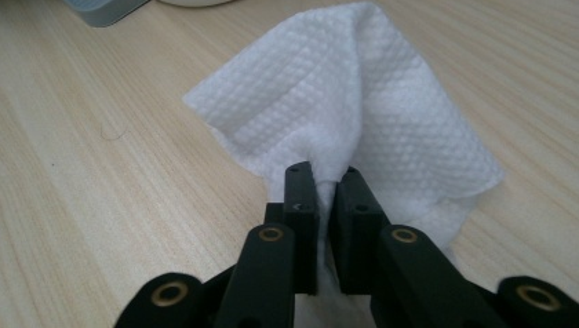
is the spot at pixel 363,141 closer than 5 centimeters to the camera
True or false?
false
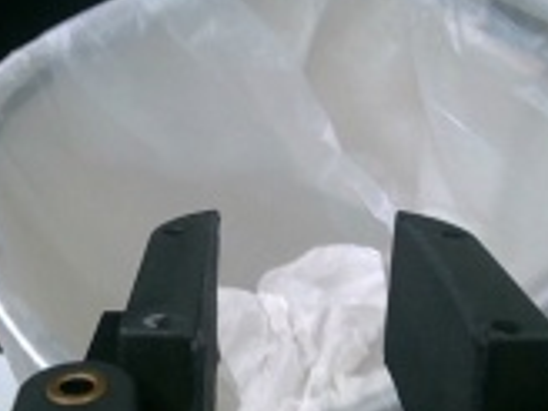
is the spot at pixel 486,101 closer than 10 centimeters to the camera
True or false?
false
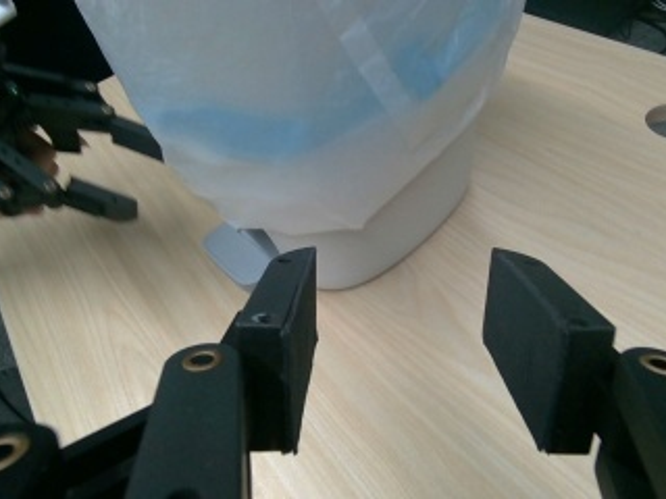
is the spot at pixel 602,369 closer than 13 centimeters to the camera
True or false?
true
